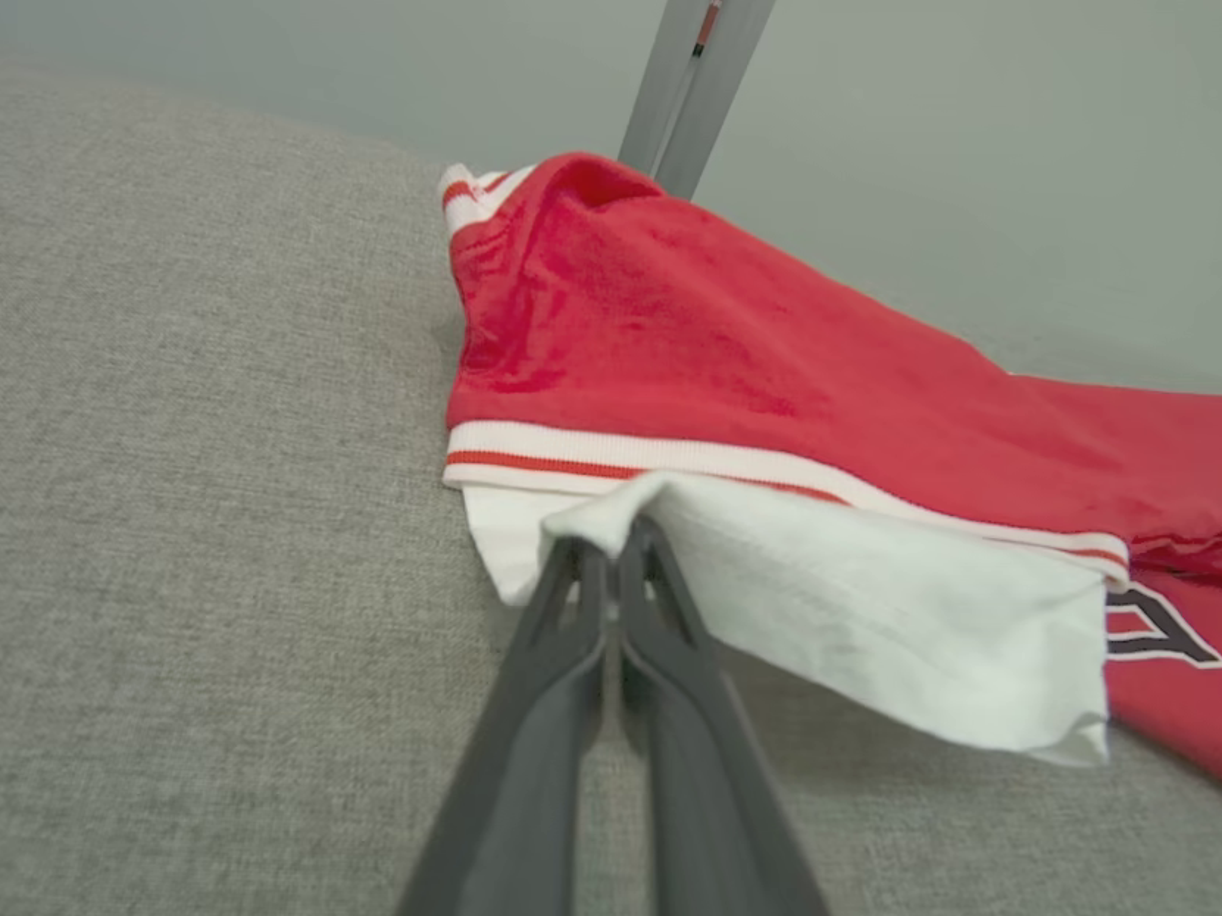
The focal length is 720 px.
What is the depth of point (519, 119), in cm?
58.7
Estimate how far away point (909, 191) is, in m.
0.656
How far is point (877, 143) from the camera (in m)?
0.622
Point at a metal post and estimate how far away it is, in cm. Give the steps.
Pixel: (693, 81)
Edge pixels: (647, 62), (734, 99)
Size in pixels = √((734 − 647)² + (99 − 62)²) = 95 px
Actual size ≈ 7.8 cm
Depth = focal length × actual size ÷ size in pixels = 720 × 7.8 ÷ 95 = 59.1 cm
